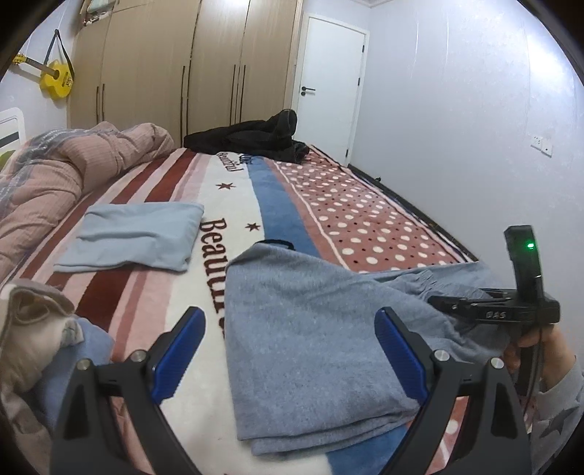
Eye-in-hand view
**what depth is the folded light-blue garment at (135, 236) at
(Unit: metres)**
Approx. 0.297 m.

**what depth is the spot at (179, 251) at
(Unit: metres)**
Approx. 0.297 m.

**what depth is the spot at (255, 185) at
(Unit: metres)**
Approx. 0.581 m.

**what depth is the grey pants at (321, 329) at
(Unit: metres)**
Approx. 0.193 m.

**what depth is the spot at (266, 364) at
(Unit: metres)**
Approx. 0.154 m.

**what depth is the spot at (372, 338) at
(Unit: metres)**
Approx. 0.190 m.

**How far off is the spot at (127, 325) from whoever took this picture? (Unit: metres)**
Approx. 0.200 m.

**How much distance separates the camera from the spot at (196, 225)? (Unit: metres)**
Approx. 0.363 m.

